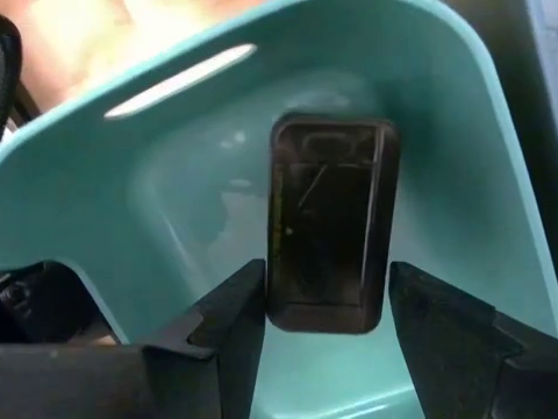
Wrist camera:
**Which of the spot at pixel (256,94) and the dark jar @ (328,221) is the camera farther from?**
The spot at pixel (256,94)

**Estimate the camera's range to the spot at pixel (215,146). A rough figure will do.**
17 cm

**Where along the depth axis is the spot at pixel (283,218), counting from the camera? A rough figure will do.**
10 cm

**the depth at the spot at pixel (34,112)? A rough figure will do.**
18 cm

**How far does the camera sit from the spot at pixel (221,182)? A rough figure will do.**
17 cm

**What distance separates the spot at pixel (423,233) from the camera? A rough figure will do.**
18 cm

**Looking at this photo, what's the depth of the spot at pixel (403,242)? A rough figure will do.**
18 cm

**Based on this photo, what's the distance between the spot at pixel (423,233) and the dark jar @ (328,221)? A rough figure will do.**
10 cm

